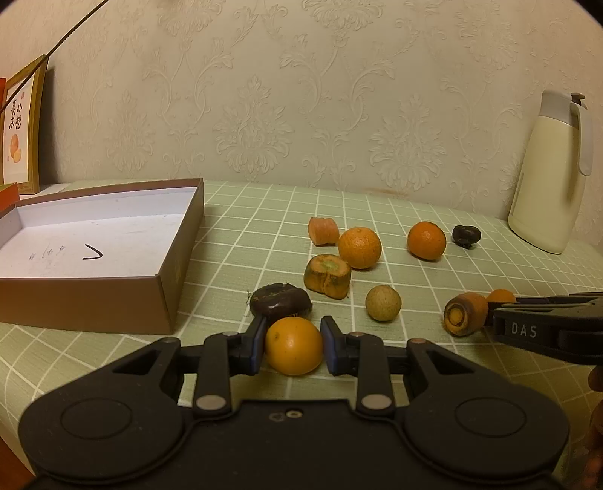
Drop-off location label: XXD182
Operator: How far away from the viewer does the open box at [94, 241] sit? I need it in m. Roughly is fine. Answer in a sentence.
Robot: Measured from the camera, the open box at [94, 241] is 0.26 meters away.
Operator: What's the depth of the spot at pixel [311, 33] in this frame? I need it in m. Roughly is fine. Answer in a sentence.
Robot: The camera's distance to the spot at pixel [311, 33] comes out to 0.35 meters.
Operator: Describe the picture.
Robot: A black gripper reaches towards a round orange fruit on a green checked tablecloth, with other fruit and vegetable-like items, an open box and a cream jug around it, and a second black gripper at the right.
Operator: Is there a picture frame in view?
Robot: Yes, part of a picture frame is visible at the left edge.
Operator: Work out how far the spot at pixel [490, 322] is from the camera's viewpoint. I need it in m. Roughly is fine. Answer in a sentence.
Robot: From the lens, the spot at pixel [490, 322] is about 0.17 meters away.
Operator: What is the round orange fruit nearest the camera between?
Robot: It is between the two jaws of the black gripper.
Operator: What's the camera's distance to the spot at pixel [532, 224]? I need it in m. Roughly is fine. Answer in a sentence.
Robot: The image puts the spot at pixel [532, 224] at a depth of 0.34 meters.
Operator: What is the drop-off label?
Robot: The drop-off label is XXD182.
